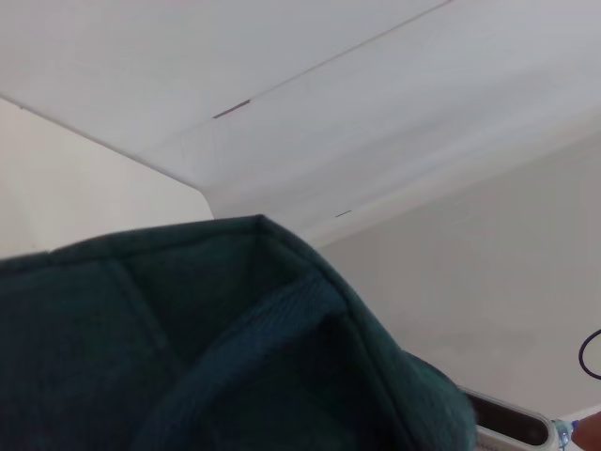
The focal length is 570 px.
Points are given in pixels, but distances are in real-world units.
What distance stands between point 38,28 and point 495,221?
1448 millimetres

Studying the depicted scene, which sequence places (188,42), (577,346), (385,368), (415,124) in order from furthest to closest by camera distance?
(577,346) → (415,124) → (188,42) → (385,368)

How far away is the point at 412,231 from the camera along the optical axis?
1.67 metres

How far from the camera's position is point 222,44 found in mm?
486

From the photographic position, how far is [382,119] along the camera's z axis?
80.5 cm

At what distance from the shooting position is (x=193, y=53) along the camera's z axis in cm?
48.1

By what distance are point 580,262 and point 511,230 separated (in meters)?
0.20

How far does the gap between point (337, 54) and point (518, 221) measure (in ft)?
3.96

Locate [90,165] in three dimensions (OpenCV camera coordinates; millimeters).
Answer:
(-190, -58, 537)

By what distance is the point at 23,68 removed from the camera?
423 mm

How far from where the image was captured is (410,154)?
1.04 metres

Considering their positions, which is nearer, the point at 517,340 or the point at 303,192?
the point at 303,192

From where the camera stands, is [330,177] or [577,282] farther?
[577,282]

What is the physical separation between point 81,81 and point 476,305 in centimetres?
137.4

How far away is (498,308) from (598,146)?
0.53m

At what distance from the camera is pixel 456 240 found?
5.384 ft

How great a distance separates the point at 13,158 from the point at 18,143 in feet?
0.06

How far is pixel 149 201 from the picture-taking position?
63.0 cm

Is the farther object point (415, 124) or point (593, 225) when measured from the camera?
point (593, 225)

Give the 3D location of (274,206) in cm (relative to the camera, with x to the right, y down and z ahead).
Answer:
(-3.6, -4.0, 103.3)

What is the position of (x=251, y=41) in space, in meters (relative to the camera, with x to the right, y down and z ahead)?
(-0.037, -0.161, 0.497)

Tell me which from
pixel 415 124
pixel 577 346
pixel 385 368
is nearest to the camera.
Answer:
pixel 385 368

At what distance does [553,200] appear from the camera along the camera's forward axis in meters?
1.61
